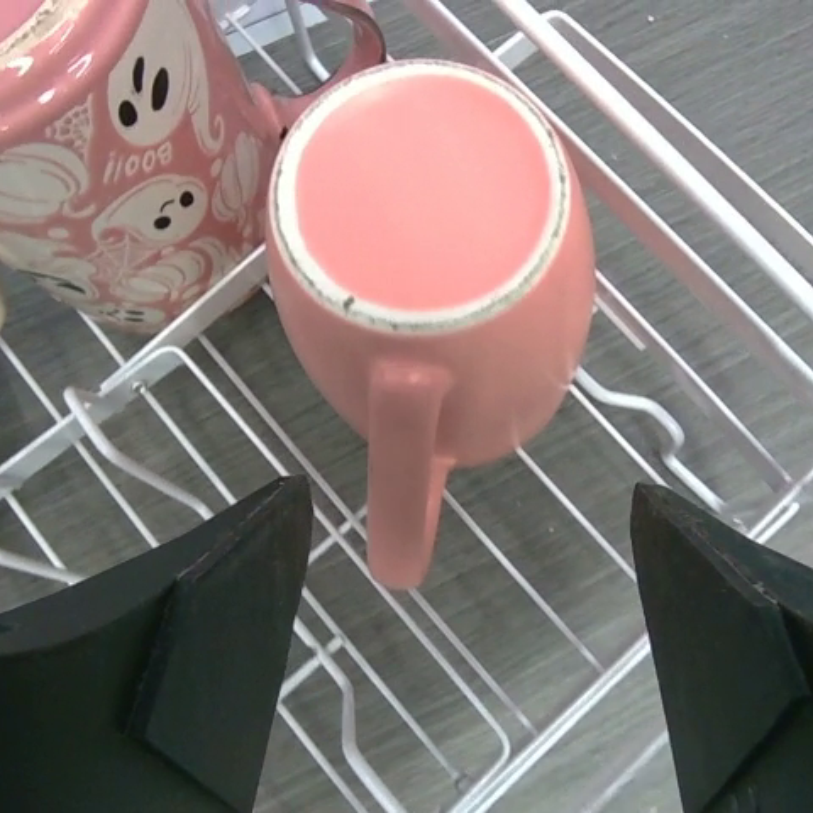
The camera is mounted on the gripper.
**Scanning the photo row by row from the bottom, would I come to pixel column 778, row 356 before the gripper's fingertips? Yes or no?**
No

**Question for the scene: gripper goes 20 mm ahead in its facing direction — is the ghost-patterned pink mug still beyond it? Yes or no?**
Yes

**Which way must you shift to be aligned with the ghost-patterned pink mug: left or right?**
Left

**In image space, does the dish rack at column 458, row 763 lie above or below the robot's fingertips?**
Below

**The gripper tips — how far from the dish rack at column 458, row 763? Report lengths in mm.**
150 mm

